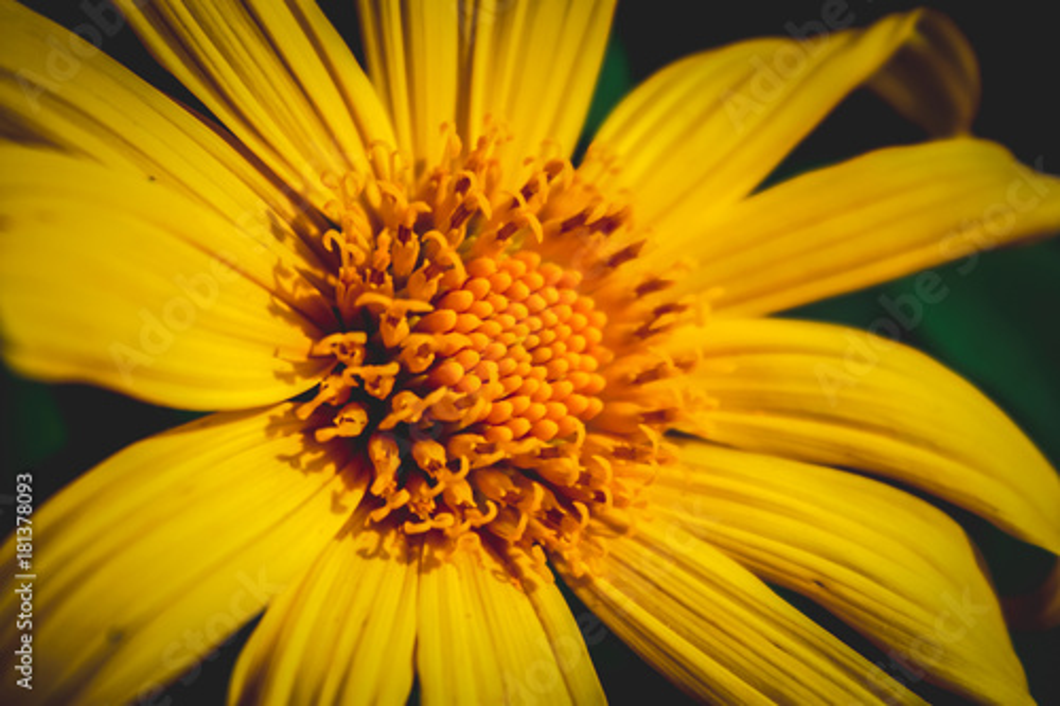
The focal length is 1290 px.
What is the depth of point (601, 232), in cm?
8.9
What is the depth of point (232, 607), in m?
0.068
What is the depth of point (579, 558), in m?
0.082
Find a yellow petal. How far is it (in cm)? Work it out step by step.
Position in the image: (774, 109)
Endpoints: (622, 160), (965, 45)
Size in pixels = √((965 − 622)² + (160 − 45)²) = 362 px
Real size ≈ 2.6 cm
Depth = focal length × real size / size in pixels = 1290 × 2.6 / 362 = 9.3 cm
